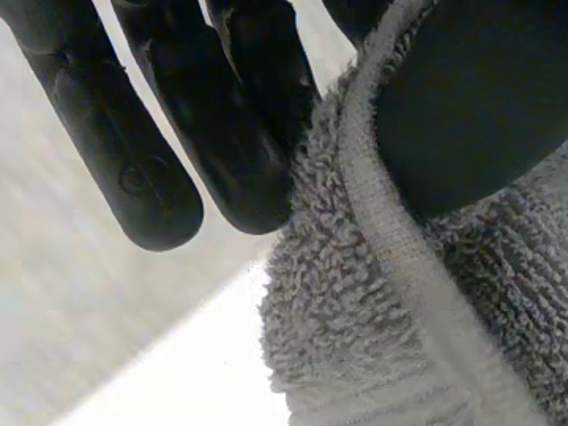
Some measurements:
Prompt: Please tell me the depth of the point at (x=139, y=417) as seen from the camera.
(A) 182 mm
(B) 94 mm
(C) 677 mm
(D) 351 mm
Response: (C)

Prompt: I'd like the distance from the camera to the point at (x=8, y=123).
(A) 635 mm
(B) 328 mm
Response: (A)

Prompt: distance the point at (x=139, y=417) and the point at (x=3, y=294)
(A) 403 mm
(B) 192 mm
(C) 1779 mm
(D) 847 mm
Response: (B)

Prompt: Measure how far the point at (x=32, y=164) and the point at (x=24, y=163) are from each other.
Response: 7 mm

Prompt: From the camera, how far is the point at (x=3, y=294)?
(A) 649 mm
(B) 1306 mm
Response: (A)

